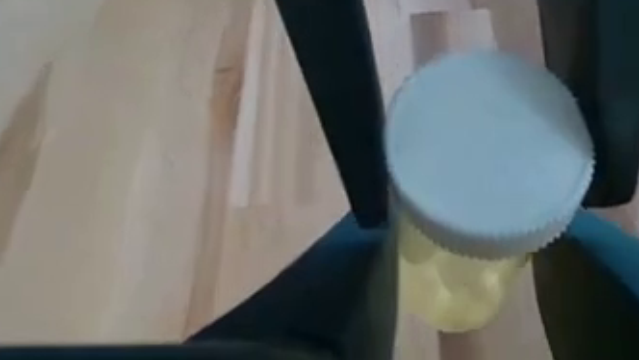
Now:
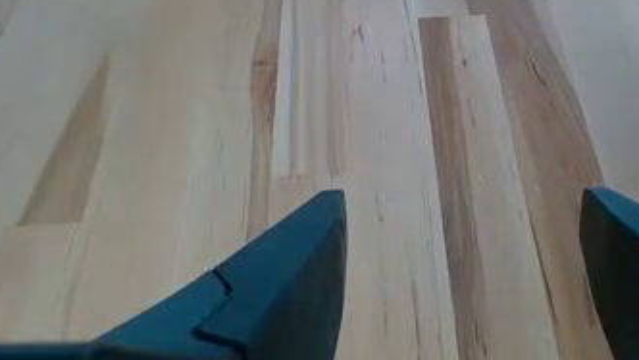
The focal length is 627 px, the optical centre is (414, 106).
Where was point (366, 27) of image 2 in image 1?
hidden
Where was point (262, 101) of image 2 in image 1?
[223, 114]
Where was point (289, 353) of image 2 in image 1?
on the gripper
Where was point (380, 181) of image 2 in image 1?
hidden
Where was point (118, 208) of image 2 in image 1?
[45, 247]
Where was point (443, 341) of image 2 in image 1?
out of view
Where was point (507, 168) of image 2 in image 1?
hidden
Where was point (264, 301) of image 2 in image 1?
on the gripper
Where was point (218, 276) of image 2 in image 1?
on the gripper
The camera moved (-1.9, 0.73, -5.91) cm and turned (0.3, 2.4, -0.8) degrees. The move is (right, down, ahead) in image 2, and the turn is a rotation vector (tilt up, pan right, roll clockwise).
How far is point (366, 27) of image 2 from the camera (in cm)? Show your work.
Same point in image 1: hidden, so can't triangulate
Estimated depth ≈ 40.2 cm
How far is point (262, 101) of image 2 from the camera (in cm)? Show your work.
Same point in image 1: (223, 114)
Lens distortion: small
Without the rotation = (223, 114) rotated by (-0.3, -2.4, 0.8) degrees = (194, 115)
Shift in x = 194 - 262 = -68 px
Pixels from centre = 194 - 414 = -220 px
Depth = (focal length · move right - pixels from centre · move ahead) / shift = (627 · (-1.9) - (-220) · (-5.91)) / (-68) = (-1191.3 - 1300.2) / (-68) = -2491.5 / (-68) = 36.6 cm
